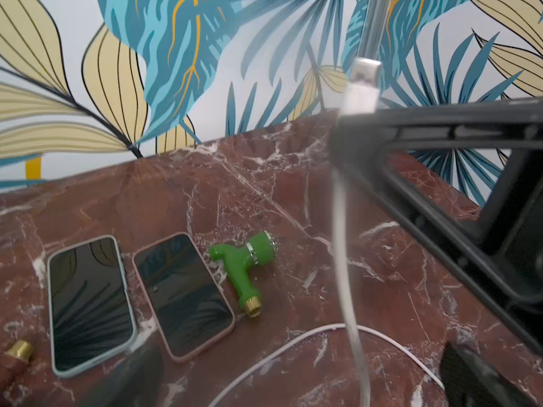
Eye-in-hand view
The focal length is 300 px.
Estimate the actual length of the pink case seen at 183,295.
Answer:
14.8 centimetres
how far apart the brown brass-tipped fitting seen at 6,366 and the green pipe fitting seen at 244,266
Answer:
23.2 centimetres
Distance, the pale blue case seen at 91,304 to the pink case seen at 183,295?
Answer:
9.6 centimetres
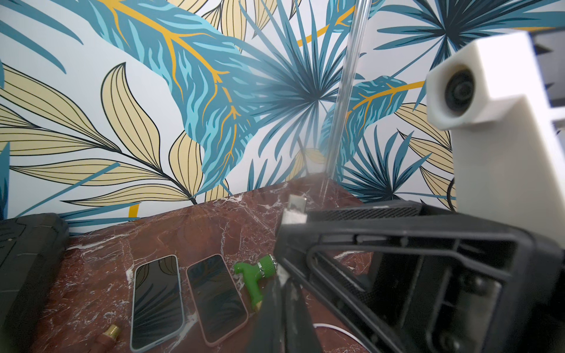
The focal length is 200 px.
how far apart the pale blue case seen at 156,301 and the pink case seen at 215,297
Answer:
9.9 centimetres
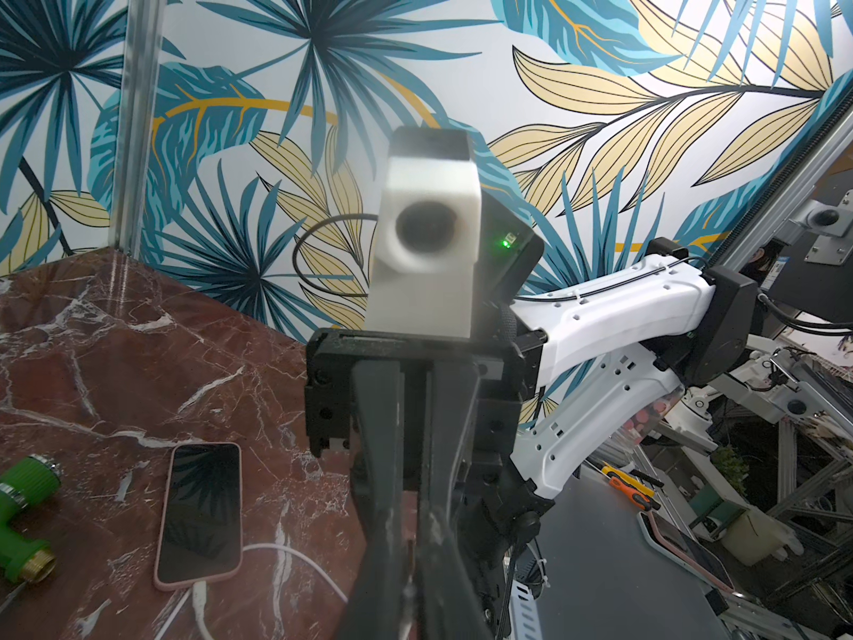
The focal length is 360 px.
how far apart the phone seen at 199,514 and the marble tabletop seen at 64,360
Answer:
27.0 centimetres
